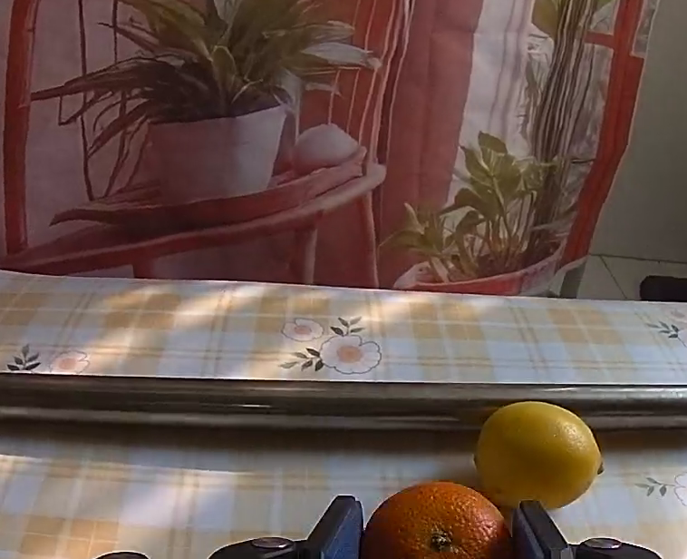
Is the long pole at (411, 399) farther from the camera than the orange at (440, 558)? True or false?
Answer:
True.
Is the spot at pixel (208, 264) farther from the camera than the lemon at (539, 454)? True or false?
Answer:
True.
Is the spot at pixel (576, 171) farther from the camera than the spot at pixel (577, 17)? True or false?
Answer:
True.
Is the spot at pixel (353, 217) farther from the camera than the spot at pixel (40, 59)? True or false?
Answer:
True.
Is the spot at pixel (533, 547) farther from the camera than the spot at pixel (600, 301)? True or false?
Answer:
False.
What is the Euclidean distance between the long pole at (411, 399) and the spot at pixel (208, 264)?
Answer:
Roughly 14.9 inches.
